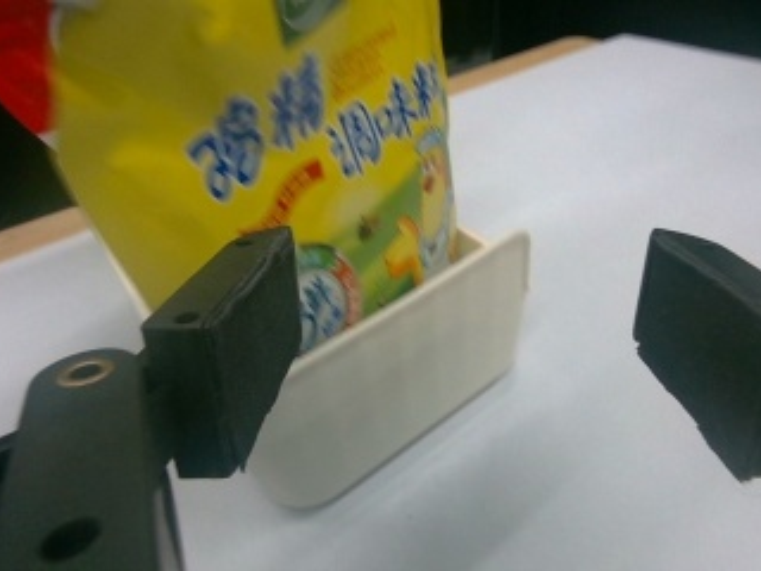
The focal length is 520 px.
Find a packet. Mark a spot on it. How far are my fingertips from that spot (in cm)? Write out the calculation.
Where the fingertips would meet: at (460, 263), depth ≈ 10.8 cm
Packet: at (253, 115), depth ≈ 13.2 cm
Ahead = object depth − fingertip depth = 13.2 − 10.8 = 2.4 cm
Right of the fingertips ≈ -5.2 cm
Down from the fingertips ≈ -3.9 cm
Distance = √(ahead² + right² + down²) = √(2.4² + (-5.2)² + (-3.9)²) = 6.9 cm
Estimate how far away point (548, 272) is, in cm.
31.0
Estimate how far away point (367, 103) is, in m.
0.16
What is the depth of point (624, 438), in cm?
22.1
